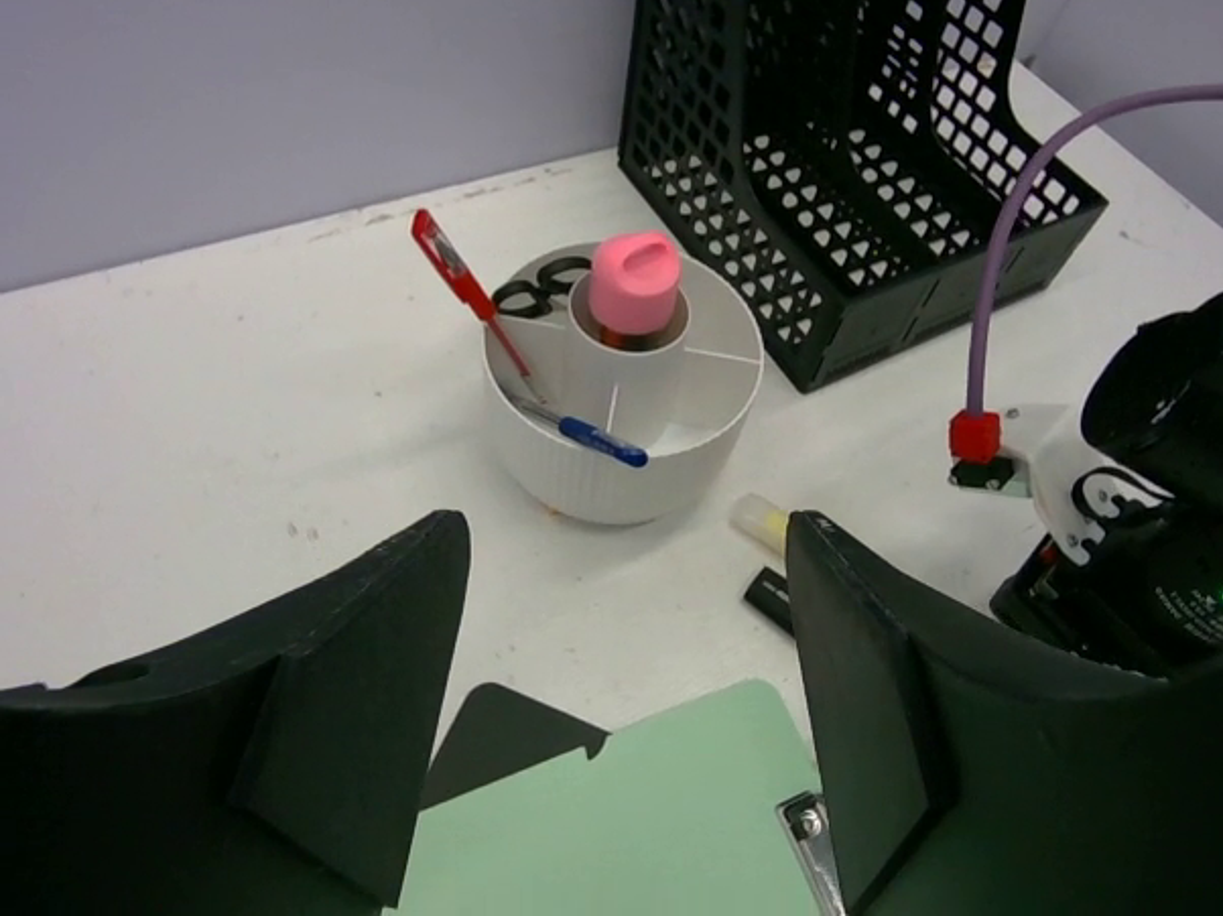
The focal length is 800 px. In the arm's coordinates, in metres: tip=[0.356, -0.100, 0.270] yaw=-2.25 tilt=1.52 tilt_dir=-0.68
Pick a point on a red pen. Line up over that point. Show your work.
Red pen: at (427, 234)
Going straight down, the gripper lands at: (570, 815)
Error right in the picture ≈ -0.083 m
Error up in the picture ≈ 0.208 m
Picture right, in the arm's axes = (cos(yaw), sin(yaw)) = (cos(-2.25), sin(-2.25)) = (-0.628, -0.778)
Picture up, in the arm's axes = (-sin(yaw), cos(yaw)) = (0.778, -0.628)
Move = error right × picture right + error up × picture up = -0.083 × (-0.628, -0.778) + 0.208 × (0.778, -0.628) = (0.214, -0.066) m
New position = tip + move = (0.356, -0.100) + (0.214, -0.066) = (0.570, -0.166) m
Length of the move = √(0.214² + (-0.066)²) = 0.224 m
Lined up before the move (within 0.02 m)? 0.224 ≥ 0.02, so no
